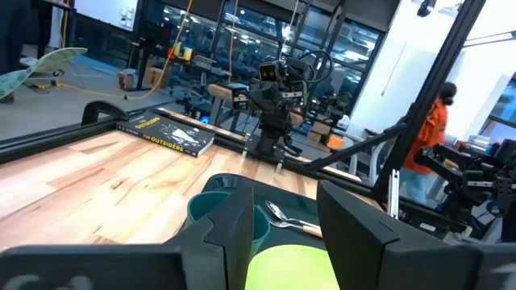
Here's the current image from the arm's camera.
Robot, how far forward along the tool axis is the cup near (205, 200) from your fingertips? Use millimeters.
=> 143 mm
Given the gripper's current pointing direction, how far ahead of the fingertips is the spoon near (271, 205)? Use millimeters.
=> 354 mm
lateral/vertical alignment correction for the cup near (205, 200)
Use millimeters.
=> left: 69 mm; down: 91 mm
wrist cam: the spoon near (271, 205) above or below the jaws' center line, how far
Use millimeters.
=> down: 231 mm
